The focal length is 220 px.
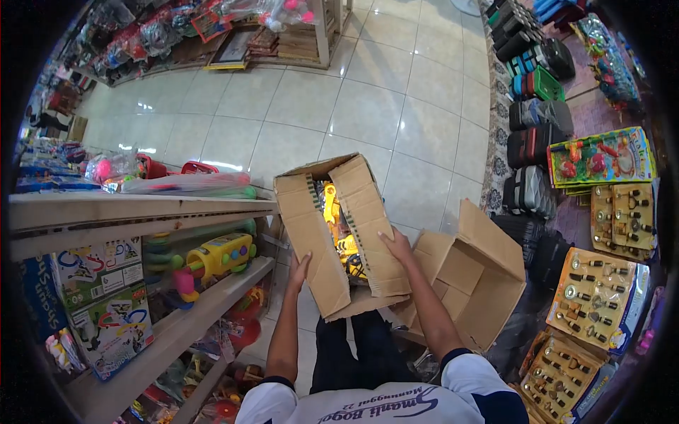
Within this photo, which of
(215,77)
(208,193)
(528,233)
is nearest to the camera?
(208,193)

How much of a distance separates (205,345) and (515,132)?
202.4 centimetres

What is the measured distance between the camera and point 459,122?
1214 mm

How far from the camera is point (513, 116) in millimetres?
1064

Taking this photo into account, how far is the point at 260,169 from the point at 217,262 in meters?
0.760

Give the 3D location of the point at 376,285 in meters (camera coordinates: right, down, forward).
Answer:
(0.113, 0.223, 0.687)

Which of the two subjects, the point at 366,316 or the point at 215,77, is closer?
the point at 366,316

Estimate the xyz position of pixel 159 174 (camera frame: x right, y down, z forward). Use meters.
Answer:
(-1.183, -0.283, 1.015)

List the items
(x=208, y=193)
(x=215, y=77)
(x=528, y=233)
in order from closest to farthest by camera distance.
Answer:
(x=208, y=193)
(x=528, y=233)
(x=215, y=77)

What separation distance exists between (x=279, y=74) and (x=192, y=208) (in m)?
1.240

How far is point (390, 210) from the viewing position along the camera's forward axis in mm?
1223

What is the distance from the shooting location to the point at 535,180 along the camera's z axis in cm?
82.5

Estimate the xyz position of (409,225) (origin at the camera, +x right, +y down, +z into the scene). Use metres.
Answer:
(0.389, 0.043, 1.224)

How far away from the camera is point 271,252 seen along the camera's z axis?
1150mm

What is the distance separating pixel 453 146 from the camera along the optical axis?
121.6 cm

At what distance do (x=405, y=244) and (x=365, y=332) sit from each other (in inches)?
15.57

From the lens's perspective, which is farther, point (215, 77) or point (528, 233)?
point (215, 77)

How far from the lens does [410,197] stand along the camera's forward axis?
1230 millimetres

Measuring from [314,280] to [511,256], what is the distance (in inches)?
30.33

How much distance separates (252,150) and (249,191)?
15.40 inches

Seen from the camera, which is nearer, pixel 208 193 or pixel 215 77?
pixel 208 193

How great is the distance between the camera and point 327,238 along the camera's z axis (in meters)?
0.709

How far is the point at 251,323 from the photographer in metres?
0.788
